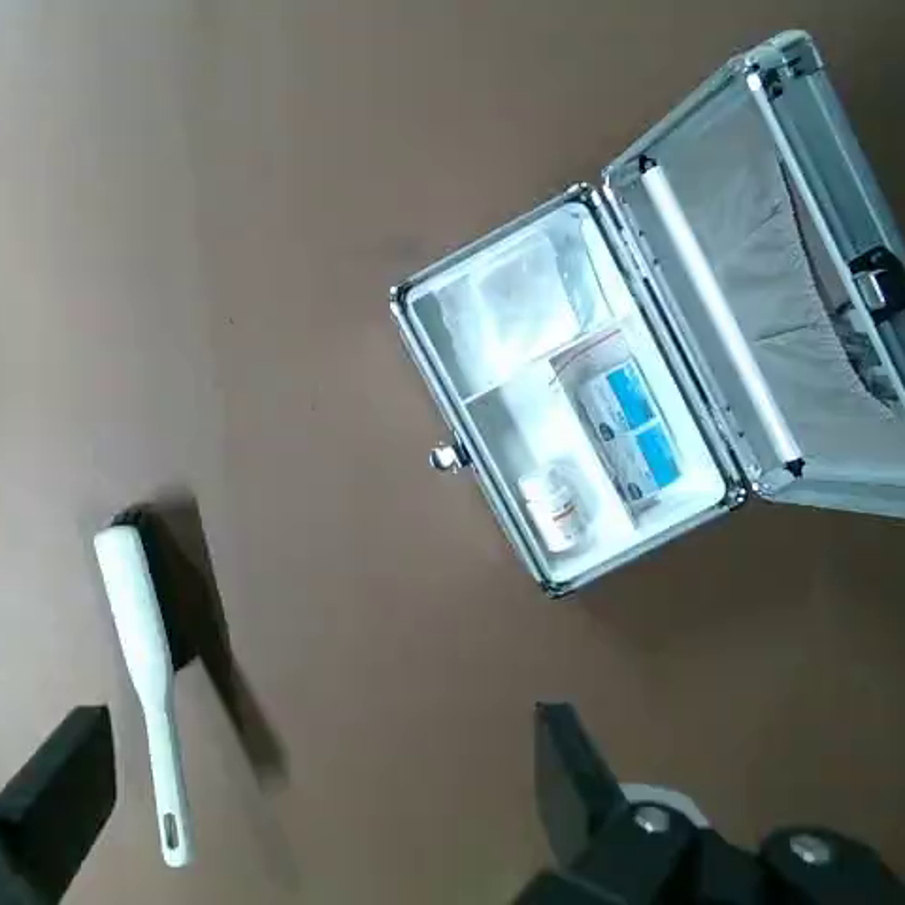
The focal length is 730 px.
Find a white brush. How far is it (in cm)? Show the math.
Pixel: (117, 545)
Opposite edges: (116, 524), (190, 860)
Size in the image = √((190 - 116)² + (860 - 524)²) = 344 px
Physical size ≈ 27.8 cm
Distance from the camera = focal length · physical size / size in the image = 730 · 27.8 / 344 = 59.0 cm
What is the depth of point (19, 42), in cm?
60.3
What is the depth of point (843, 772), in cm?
64.0
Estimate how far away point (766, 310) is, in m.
0.445
